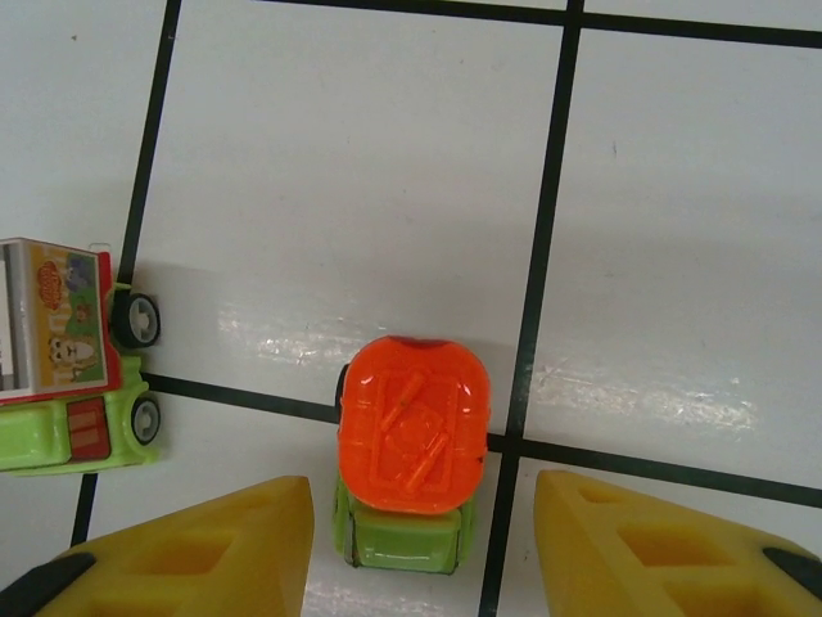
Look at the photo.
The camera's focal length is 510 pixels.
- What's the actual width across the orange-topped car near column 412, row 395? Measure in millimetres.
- 24 mm
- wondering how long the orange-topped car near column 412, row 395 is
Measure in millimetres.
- 40 mm
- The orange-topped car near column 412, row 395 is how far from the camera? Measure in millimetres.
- 81 mm
